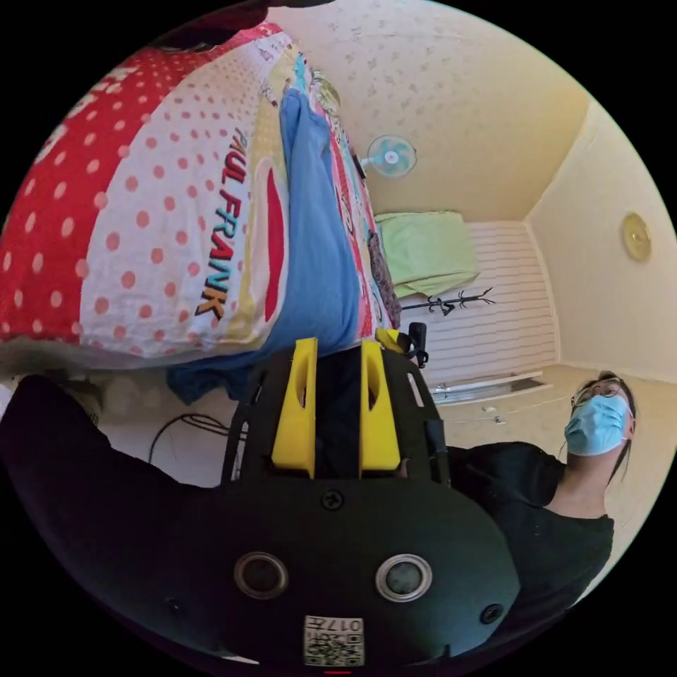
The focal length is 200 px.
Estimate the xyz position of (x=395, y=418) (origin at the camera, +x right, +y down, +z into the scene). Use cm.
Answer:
(2.1, 2.9, 7.5)

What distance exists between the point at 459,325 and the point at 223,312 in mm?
2454

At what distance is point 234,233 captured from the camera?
0.386 feet

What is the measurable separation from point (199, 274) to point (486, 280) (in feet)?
8.82

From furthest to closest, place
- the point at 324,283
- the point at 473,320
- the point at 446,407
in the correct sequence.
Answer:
1. the point at 473,320
2. the point at 446,407
3. the point at 324,283

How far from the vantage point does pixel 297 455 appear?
0.06 meters

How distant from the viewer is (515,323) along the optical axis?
1.87 m

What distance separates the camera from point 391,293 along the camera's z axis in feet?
3.55

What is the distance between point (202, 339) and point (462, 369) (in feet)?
8.30

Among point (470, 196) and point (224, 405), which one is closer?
point (224, 405)

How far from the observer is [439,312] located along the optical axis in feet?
7.04

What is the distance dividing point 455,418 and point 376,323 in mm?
1047

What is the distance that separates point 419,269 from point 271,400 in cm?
218.6

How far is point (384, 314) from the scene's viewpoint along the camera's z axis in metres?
0.91

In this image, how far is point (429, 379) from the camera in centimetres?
224.2

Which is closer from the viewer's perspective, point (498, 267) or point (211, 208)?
point (211, 208)

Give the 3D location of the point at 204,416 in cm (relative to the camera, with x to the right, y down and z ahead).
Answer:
(-50.0, 25.4, 59.0)

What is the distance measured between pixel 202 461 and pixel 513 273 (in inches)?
126.12

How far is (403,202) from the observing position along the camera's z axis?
5.635 feet

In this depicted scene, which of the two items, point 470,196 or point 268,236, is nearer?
point 268,236

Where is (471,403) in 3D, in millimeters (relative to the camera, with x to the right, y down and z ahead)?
(1087, 479, 1433)

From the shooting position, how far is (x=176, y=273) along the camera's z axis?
0.278 feet

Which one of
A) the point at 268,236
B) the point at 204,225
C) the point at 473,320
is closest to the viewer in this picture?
the point at 204,225
